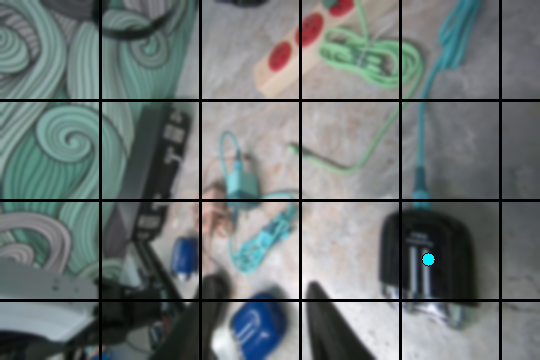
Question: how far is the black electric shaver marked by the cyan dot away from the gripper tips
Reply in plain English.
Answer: The fingertips are 5.0in from the black electric shaver marked by the cyan dot.

